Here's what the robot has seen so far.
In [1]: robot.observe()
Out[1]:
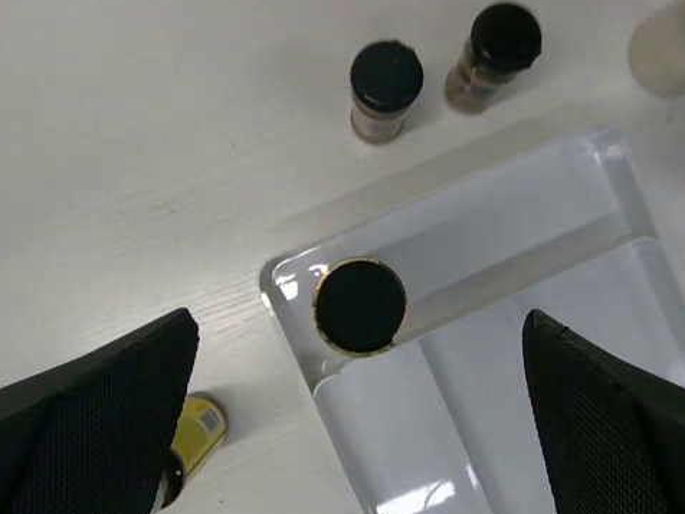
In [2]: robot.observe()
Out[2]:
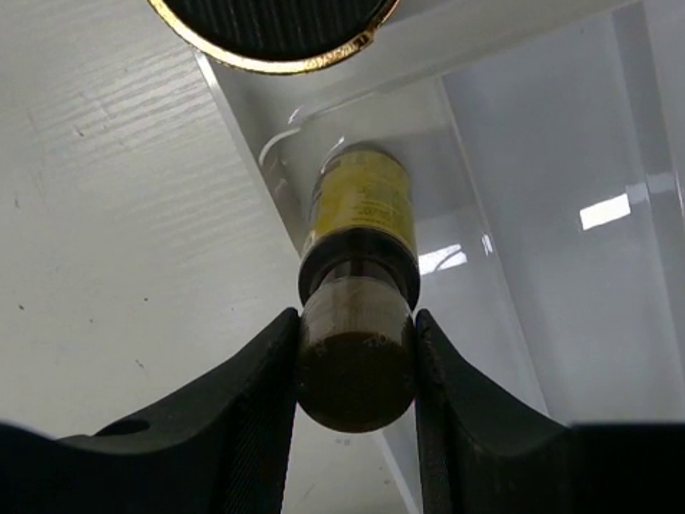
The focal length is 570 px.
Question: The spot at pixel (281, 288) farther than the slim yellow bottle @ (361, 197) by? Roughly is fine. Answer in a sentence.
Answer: Seen from the camera, the spot at pixel (281, 288) lies further off than the slim yellow bottle @ (361, 197) by about 11 centimeters.

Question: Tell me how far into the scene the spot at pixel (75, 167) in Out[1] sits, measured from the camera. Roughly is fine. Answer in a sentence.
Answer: The spot at pixel (75, 167) in Out[1] appears at a camera distance of 42 centimeters.

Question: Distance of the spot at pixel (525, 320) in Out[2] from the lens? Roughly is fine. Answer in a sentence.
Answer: The range from the camera to the spot at pixel (525, 320) in Out[2] is 29 centimeters.

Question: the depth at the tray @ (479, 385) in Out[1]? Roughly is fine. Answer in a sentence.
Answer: The depth at the tray @ (479, 385) in Out[1] is 41 centimeters.

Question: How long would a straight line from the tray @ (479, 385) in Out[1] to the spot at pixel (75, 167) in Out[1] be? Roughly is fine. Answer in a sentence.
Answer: A straight line from the tray @ (479, 385) in Out[1] to the spot at pixel (75, 167) in Out[1] would be 33 centimeters long.

